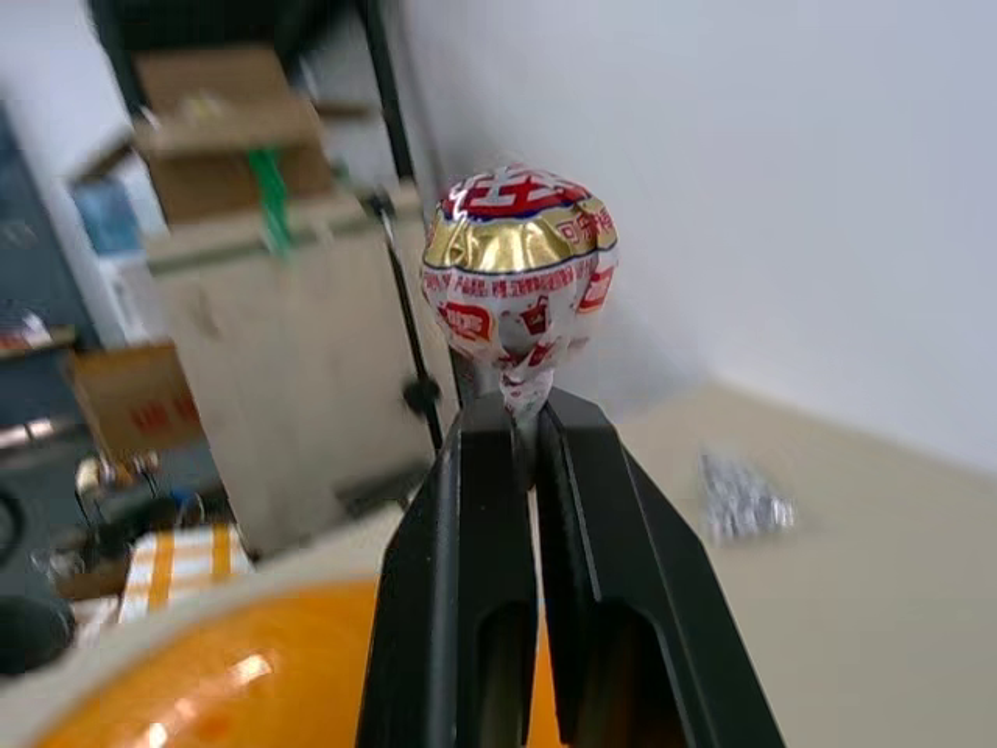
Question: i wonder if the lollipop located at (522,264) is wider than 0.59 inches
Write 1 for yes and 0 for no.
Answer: 1

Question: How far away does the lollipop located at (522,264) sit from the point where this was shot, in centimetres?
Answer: ~7.4 centimetres.

